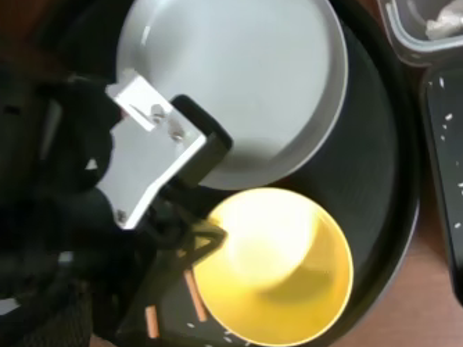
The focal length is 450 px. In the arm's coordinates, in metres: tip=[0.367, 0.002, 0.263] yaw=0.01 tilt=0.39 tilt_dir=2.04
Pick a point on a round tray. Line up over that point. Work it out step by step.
Round tray: pixel (359, 176)
Where the gripper would land: (348, 159)
Error right in the image ≈ 0.009 m
Error up in the image ≈ -0.013 m
Image right, in the arm's axes = (cos(yaw), sin(yaw)) = (cos(0.01), sin(0.01)) = (1.000, 0.010)
Image up, in the arm's axes = (-sin(yaw), cos(yaw)) = (-0.010, 1.000)
Move = error right * image right + error up * image up = 0.009 * (1.000, 0.010) + (-0.013) * (-0.010, 1.000) = (0.009, -0.013) m
Target = tip + move = (0.367, 0.002) + (0.009, -0.013) = (0.376, -0.011) m
Distance to move = sqrt(0.009^2 + (-0.013)^2) = 0.016 m
Lined up to begin with (within 0.02 m)? 0.016 < 0.02, so yes
